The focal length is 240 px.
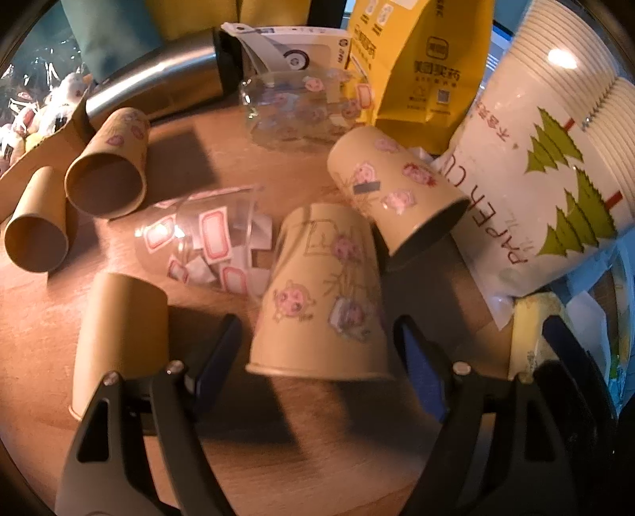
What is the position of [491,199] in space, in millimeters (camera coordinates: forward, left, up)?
(129, -119, 39)

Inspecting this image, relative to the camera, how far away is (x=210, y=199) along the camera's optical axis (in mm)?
118

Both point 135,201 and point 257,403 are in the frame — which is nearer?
point 257,403

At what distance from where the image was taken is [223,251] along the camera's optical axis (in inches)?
4.33

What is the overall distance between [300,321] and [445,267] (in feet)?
0.471

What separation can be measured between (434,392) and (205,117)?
28.2 cm

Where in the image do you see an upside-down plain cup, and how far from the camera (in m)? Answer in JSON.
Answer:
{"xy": [119, 337], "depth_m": 0.078}

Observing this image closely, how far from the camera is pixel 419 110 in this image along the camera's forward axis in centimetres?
16.3

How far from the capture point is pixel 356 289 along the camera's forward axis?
3.72 inches

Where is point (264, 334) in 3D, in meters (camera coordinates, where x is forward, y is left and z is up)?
(0.091, 0.020, -0.030)

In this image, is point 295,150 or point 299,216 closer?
point 299,216

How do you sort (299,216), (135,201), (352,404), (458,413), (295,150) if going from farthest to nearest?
1. (295,150)
2. (135,201)
3. (352,404)
4. (299,216)
5. (458,413)

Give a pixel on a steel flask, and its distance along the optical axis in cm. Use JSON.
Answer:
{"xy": [159, 76], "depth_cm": 14.0}

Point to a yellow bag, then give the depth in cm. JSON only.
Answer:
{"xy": [417, 68], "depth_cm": 12.9}

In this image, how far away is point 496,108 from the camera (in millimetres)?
97

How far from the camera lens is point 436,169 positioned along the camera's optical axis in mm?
189

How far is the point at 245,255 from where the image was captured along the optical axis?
0.361 ft

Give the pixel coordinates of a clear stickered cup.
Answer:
(206,238)

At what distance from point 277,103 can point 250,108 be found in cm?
2.0

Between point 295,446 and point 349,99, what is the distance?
0.252 m

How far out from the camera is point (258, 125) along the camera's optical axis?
0.523 ft
